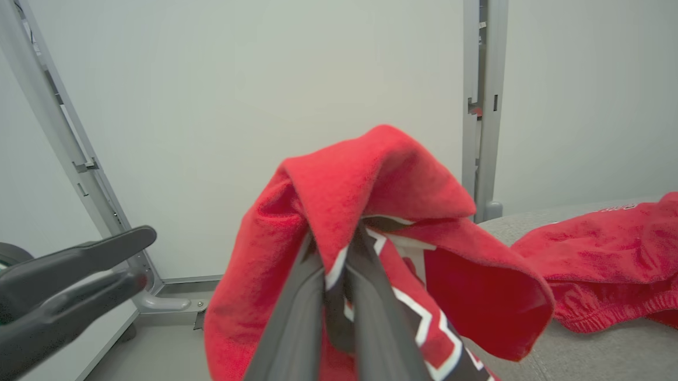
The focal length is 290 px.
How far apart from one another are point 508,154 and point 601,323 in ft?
1.691

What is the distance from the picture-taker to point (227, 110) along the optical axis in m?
0.675

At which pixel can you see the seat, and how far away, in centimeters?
[596,371], 23.7 centimeters

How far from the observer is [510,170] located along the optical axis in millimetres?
709

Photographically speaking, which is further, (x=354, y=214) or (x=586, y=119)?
(x=586, y=119)

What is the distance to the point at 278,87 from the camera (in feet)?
2.129

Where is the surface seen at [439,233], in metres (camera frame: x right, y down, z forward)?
(0.042, 0.018, 0.121)

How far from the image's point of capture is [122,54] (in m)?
0.623

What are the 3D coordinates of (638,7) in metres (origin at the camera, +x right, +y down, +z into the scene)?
(0.593, -0.363, 0.556)

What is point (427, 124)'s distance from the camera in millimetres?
675

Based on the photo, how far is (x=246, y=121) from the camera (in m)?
0.686

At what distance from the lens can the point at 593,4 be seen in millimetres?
562

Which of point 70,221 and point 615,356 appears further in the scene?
point 70,221

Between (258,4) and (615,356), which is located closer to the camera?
(615,356)

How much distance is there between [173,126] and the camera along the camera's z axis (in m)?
0.697

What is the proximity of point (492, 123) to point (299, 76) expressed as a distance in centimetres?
45.2

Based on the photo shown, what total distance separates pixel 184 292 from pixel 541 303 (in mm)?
1052

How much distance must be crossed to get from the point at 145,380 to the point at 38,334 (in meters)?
0.781
